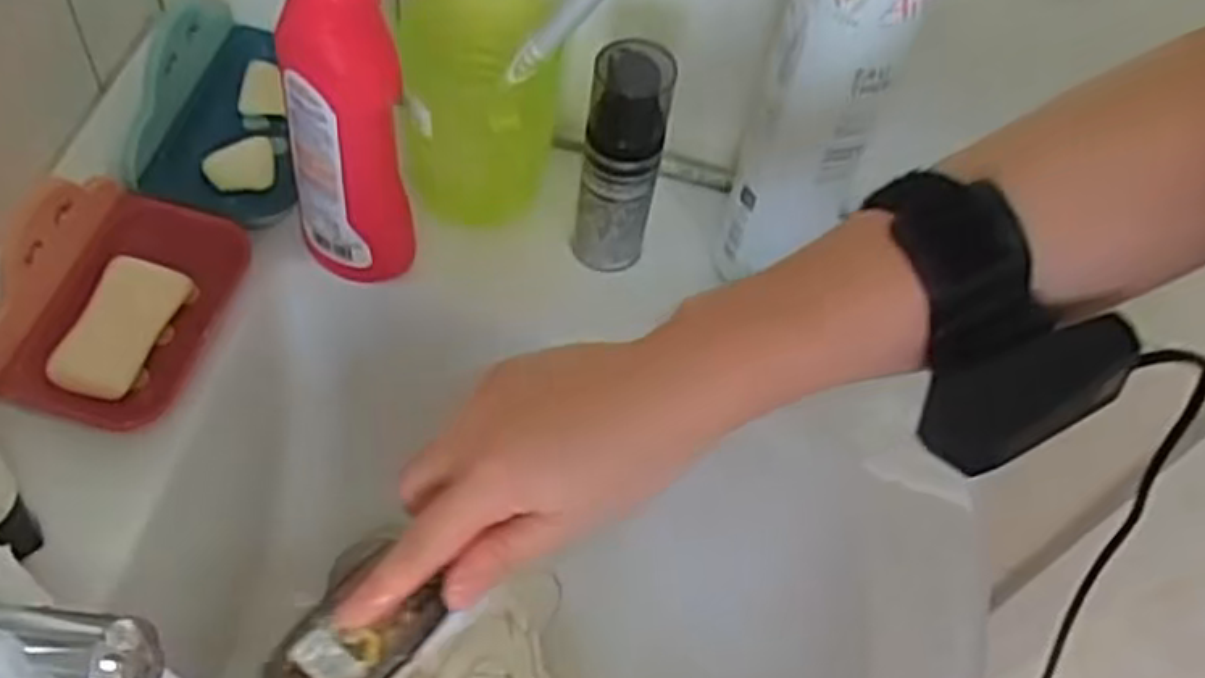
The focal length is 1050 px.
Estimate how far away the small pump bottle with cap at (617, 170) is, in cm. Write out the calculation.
Edge pixels: (639, 38), (607, 273)
Actual size ≈ 12.0 cm
Apparent size = sqrt((639 - 607)^2 + (273 - 38)^2) = 237 px
Depth = focal length * actual size / apparent size = 1050 * 12.0 / 237 = 53.2 cm
